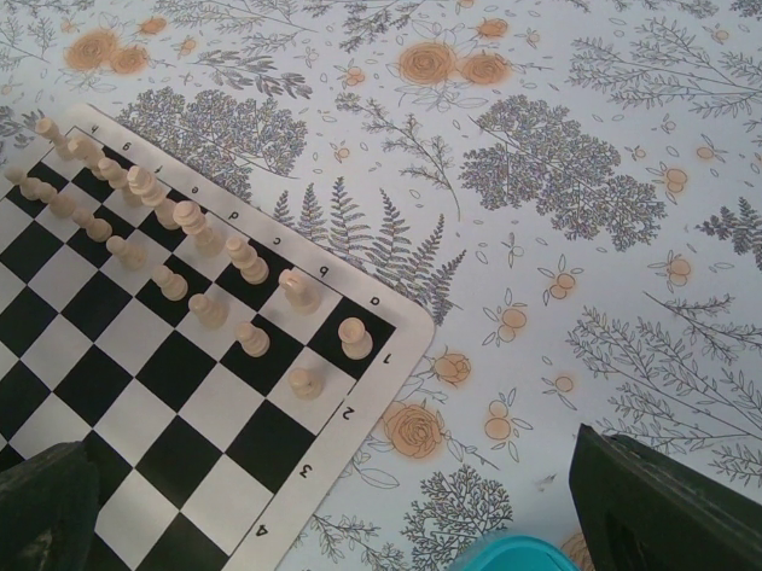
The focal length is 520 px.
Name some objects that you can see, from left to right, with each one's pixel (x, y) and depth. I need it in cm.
- light wooden chess piece: [15, 175], 38.4 cm
- light wooden chess piece: [45, 127], 36.3 cm
- light wooden chess piece: [62, 205], 36.5 cm
- light wooden chess piece: [82, 149], 34.0 cm
- light wooden chess piece: [98, 229], 34.9 cm
- light wooden chess piece: [116, 176], 33.0 cm
- light wooden chess piece: [129, 255], 33.3 cm
- light wooden chess piece: [152, 193], 31.2 cm
- light wooden chess piece: [173, 285], 32.0 cm
- light wooden chess piece: [209, 243], 32.9 cm
- light wooden chess piece: [211, 314], 30.8 cm
- light wooden chess piece: [244, 256], 29.9 cm
- light wooden chess piece: [254, 341], 29.5 cm
- light wooden chess piece: [298, 290], 28.9 cm
- light wooden chess piece: [303, 383], 28.4 cm
- light wooden chess piece: [358, 343], 28.4 cm

